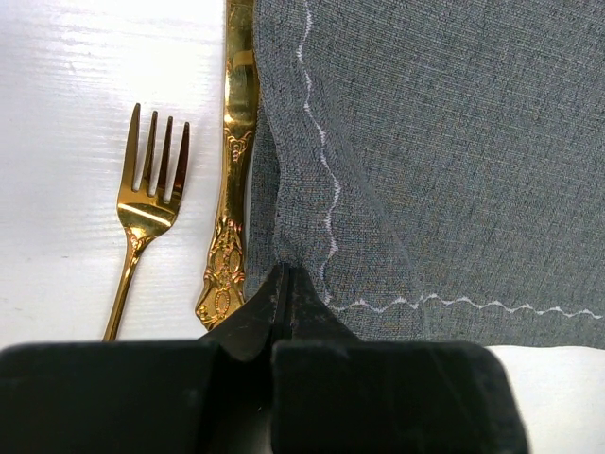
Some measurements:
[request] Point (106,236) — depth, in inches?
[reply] 6.8in
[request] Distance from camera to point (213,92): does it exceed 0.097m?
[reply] Yes
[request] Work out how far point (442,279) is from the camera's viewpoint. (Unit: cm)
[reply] 20.0cm
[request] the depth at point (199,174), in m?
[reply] 0.168m
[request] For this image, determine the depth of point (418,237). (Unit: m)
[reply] 0.188m
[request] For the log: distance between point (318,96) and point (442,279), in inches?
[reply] 4.6in
